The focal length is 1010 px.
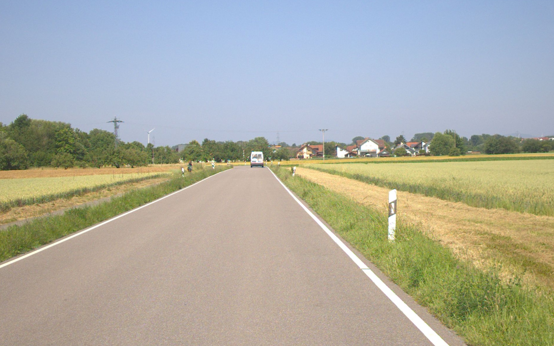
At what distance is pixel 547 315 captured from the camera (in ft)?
27.6

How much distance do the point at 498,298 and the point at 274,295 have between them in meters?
3.11

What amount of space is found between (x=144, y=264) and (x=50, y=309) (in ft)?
14.4

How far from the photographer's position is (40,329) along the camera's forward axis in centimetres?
938

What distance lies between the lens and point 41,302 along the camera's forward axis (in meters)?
11.3

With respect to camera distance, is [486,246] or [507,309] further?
[486,246]

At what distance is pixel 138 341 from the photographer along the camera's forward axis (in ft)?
27.9

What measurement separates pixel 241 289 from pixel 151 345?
11.7 ft

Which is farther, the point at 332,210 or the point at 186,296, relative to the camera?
the point at 332,210

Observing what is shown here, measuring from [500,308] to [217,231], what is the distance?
1276 cm

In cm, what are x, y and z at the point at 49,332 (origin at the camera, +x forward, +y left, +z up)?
(907, 205, -143)

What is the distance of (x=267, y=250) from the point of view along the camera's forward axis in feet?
55.5

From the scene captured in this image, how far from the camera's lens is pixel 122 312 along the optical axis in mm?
10177

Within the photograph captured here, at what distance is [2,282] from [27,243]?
4601 mm

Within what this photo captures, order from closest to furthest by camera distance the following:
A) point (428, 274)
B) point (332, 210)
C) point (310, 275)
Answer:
point (428, 274) < point (310, 275) < point (332, 210)

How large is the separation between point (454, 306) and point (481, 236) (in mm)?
15686

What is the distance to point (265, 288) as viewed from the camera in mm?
11898

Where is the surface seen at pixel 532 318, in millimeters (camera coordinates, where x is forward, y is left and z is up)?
(8377, -2124, -1205)

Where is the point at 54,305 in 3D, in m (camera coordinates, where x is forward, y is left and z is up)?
(10.98, 2.42, -1.44)

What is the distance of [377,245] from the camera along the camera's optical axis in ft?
54.2

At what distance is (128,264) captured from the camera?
49.3 ft

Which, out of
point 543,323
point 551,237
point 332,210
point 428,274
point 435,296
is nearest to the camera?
point 543,323

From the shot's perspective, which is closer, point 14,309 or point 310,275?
point 14,309
